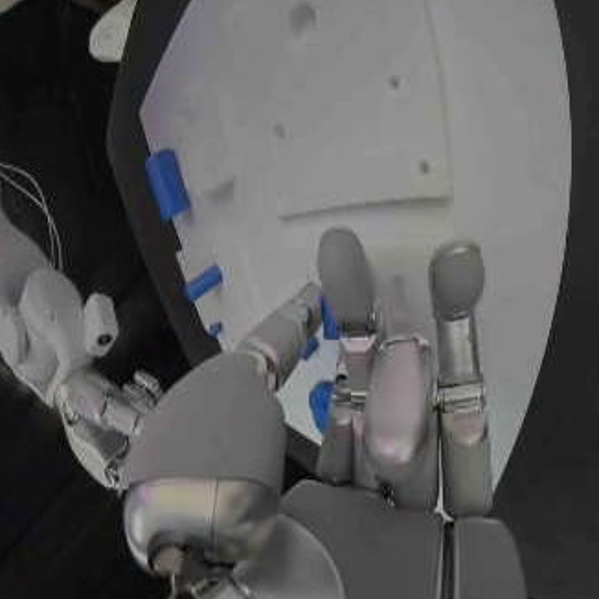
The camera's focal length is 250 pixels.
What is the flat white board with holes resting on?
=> A white table surface
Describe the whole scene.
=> A grey robotic hand reaches over a white surface that holds a flat white board with holes in it. Several blue pieces lie along the left side and near the fingers. Another robotic arm or hand is visible at the left against a dark background.
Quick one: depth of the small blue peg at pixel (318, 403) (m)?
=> 0.215 metres
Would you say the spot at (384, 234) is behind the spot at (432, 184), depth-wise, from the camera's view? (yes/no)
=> Yes
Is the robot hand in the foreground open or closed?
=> The hand is open, with its thumb and some fingers extended and apart.
